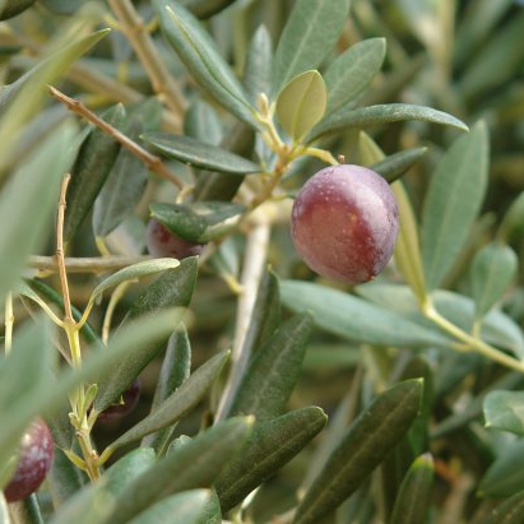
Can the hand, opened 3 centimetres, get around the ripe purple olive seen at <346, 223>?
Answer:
Yep
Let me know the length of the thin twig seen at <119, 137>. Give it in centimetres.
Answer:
Around 2.9 centimetres
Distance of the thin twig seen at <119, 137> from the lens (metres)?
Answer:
Around 0.279 metres
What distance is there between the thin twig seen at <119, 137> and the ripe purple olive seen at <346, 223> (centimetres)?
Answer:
Around 4.3 centimetres
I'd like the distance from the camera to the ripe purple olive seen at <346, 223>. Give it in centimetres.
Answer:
Around 26.5 centimetres
